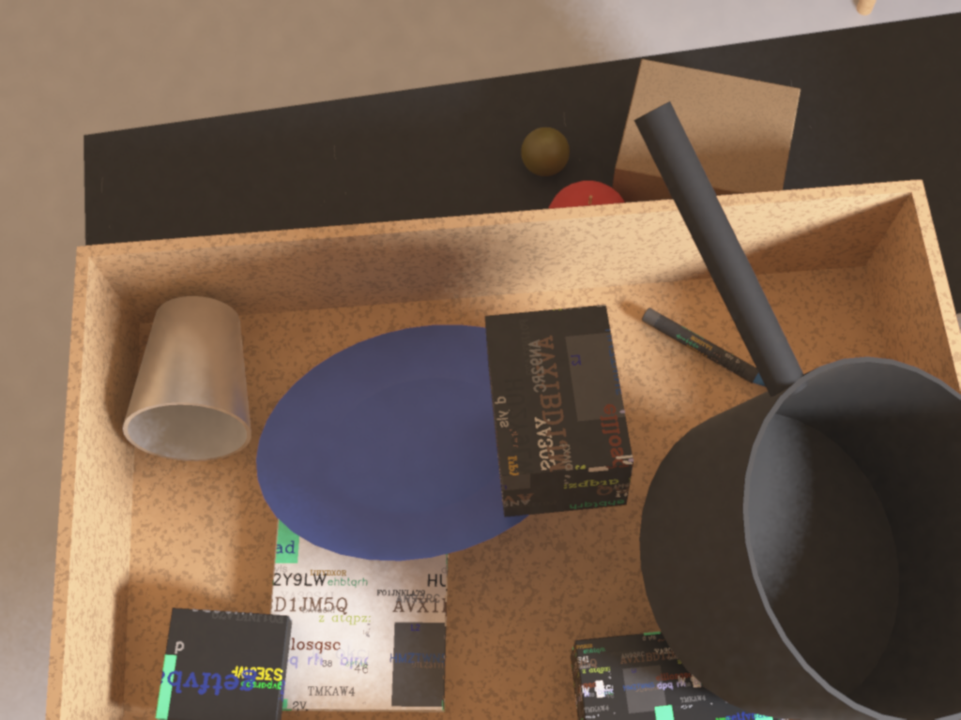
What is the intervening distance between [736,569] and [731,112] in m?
0.432

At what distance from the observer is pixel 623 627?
32.05 inches

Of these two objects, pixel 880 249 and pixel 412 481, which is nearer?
pixel 412 481

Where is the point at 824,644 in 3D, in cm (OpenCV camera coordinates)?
(21.5, 17.8, 71.4)

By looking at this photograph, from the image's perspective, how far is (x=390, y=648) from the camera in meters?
0.797

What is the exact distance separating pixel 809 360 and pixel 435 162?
34.6 cm

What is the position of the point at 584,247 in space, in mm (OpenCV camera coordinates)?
(77, -84, 847)

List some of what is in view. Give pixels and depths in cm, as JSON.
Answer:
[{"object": "box", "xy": [557, 411], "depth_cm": 71.2}, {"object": "pot", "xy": [812, 511], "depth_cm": 73.9}]

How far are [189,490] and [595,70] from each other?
0.493 meters

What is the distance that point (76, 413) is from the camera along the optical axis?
0.762 meters

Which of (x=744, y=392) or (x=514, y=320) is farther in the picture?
(x=744, y=392)

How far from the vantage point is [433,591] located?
2.659ft

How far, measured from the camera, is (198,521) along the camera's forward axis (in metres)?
0.852

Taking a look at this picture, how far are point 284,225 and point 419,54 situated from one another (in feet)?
4.040

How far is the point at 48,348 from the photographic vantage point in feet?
6.222

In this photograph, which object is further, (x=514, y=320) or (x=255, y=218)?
(x=255, y=218)

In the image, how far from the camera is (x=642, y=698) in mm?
718

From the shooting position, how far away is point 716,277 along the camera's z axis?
24.39 inches
